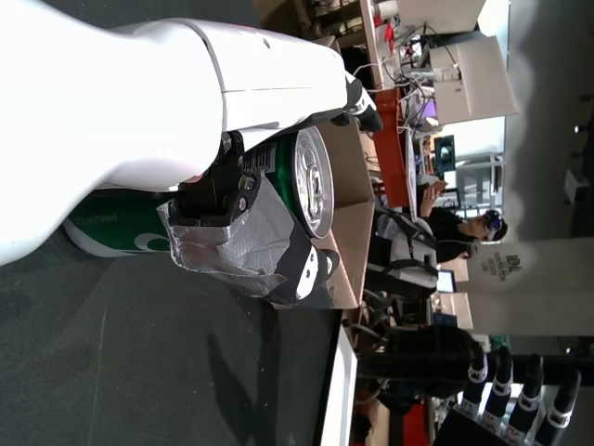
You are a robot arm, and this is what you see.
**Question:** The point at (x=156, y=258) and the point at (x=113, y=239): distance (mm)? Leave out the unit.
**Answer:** 64

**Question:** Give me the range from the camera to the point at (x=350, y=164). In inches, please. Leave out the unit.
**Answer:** 18.9

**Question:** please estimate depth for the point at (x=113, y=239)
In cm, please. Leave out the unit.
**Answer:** 17.6

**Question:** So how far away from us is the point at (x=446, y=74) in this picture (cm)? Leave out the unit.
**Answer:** 174.3

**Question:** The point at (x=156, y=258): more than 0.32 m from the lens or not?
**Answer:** no

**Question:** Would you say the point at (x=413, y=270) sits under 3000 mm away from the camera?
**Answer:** yes

